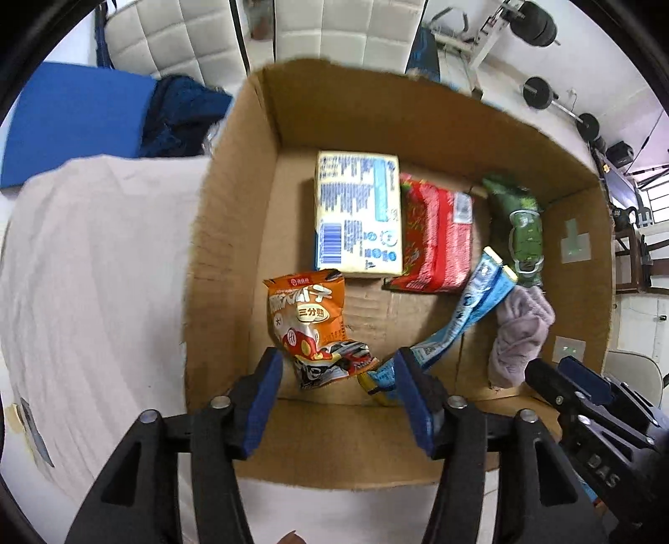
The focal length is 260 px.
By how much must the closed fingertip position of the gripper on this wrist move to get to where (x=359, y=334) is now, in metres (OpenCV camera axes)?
(0.020, 0.008, 0.081)

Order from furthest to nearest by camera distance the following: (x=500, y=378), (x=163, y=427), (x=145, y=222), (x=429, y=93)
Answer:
(x=145, y=222)
(x=500, y=378)
(x=429, y=93)
(x=163, y=427)

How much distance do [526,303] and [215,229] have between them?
0.242 m

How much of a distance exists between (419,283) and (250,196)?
0.153 meters

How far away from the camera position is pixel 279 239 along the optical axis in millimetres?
224

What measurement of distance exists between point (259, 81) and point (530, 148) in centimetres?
25.9

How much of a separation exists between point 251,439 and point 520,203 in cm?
26.2

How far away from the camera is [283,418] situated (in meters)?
0.170

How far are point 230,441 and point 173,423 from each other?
27 millimetres

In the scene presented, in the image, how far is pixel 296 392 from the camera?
0.205 m

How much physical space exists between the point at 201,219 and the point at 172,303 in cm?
15.5

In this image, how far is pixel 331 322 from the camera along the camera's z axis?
0.531 ft

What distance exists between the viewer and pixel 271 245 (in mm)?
224

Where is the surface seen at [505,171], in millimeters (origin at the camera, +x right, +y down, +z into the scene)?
(185, -124, 217)

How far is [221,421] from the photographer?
2.69 inches

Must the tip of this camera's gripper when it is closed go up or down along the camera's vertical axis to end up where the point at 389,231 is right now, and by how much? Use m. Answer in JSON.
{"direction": "up", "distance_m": 0.072}

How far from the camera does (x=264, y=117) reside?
18.3 cm

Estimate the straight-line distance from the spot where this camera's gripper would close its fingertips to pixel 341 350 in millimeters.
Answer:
27

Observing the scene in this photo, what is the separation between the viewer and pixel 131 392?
218mm

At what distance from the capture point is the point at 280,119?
0.205 meters

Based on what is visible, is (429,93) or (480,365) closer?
(429,93)

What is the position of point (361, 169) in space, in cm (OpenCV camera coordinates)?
(1.8, -8.6, 17.9)

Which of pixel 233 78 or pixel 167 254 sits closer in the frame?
pixel 167 254

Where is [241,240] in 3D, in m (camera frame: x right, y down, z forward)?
(-0.072, -0.033, 0.184)

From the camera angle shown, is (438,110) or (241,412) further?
(438,110)

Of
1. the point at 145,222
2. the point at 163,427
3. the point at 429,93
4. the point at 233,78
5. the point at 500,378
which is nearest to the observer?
the point at 163,427

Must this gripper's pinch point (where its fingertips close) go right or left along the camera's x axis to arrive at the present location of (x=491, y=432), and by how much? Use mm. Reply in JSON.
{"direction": "right", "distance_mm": 53}
